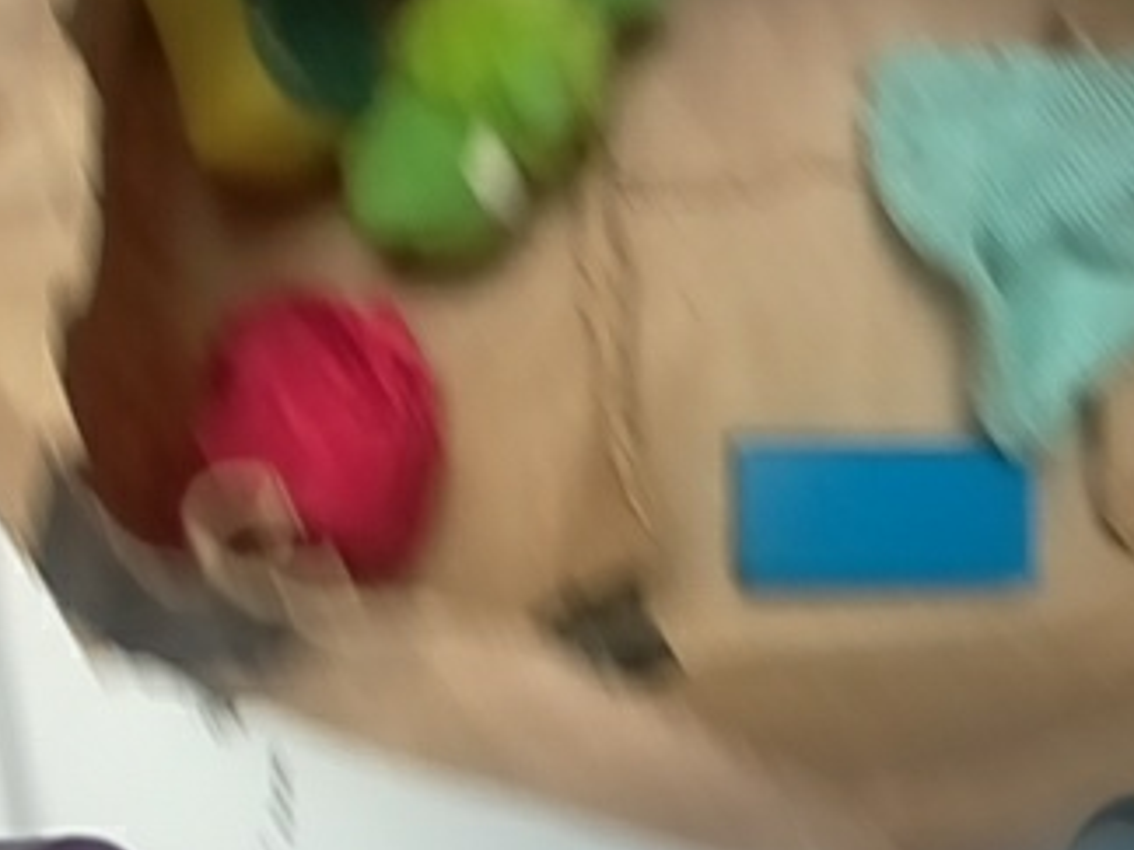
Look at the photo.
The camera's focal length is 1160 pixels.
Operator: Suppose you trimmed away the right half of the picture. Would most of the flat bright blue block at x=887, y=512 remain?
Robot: No.
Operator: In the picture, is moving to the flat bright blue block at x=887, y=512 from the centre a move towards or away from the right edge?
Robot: Towards.
